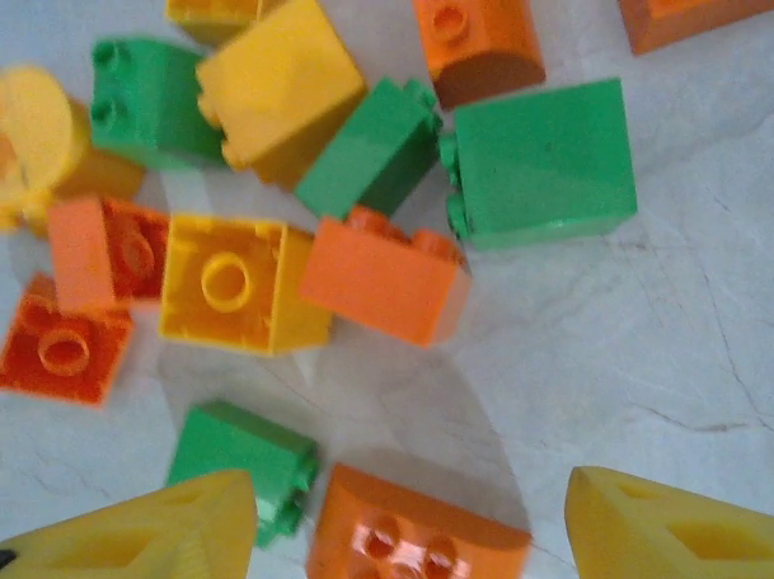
> Assuming the lens faces north, is the green brick near column 538, row 164 east or west of the orange lego near column 394, row 549?
East.
> If tape were laid horizontally from the left edge of the picture, which would it reach using less tape, the orange lego near column 394, row 549 or the green brick near column 538, row 164?
The orange lego.
> Suppose you tipped the photo onto its side so its top edge faced right. Which of the orange brick near column 481, row 45 or the orange lego near column 394, row 549 would sit nearer the right edge?
The orange brick.
> With y measured upward from the image's bottom edge, which of the green brick near column 538, row 164 or the orange brick near column 481, row 45 comes first when sorting by y ascending?
The green brick.
> If you cropped rows off the bottom of the photo one at a time, which of the green brick near column 538, row 164 or the orange lego near column 394, row 549 would disappear first?
The orange lego.
